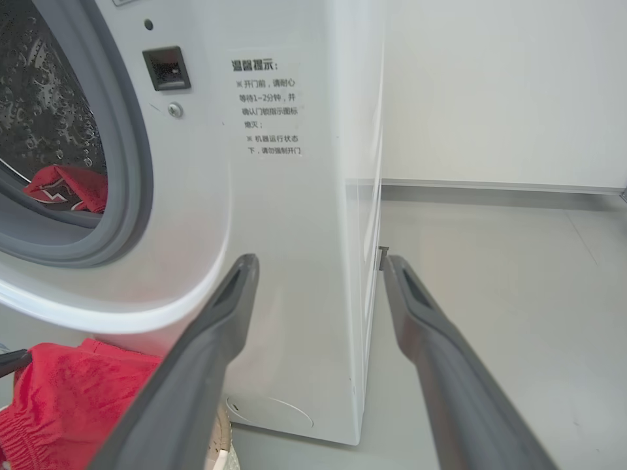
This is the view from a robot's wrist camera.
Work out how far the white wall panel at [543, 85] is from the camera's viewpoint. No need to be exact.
61 centimeters, roughly.
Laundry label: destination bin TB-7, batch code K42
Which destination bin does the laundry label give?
The label gives destination bin TB-7.
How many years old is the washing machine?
The photo can't show how old the washing machine is.
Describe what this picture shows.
A two-fingered gripper is in front of a white front-loading washing machine with a red item in its drum and red clothing below it, beside a pale wall and a grey floor.
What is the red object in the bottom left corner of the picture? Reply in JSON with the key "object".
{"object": "red garment"}
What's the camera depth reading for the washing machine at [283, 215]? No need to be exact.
I'd say 18 centimeters.
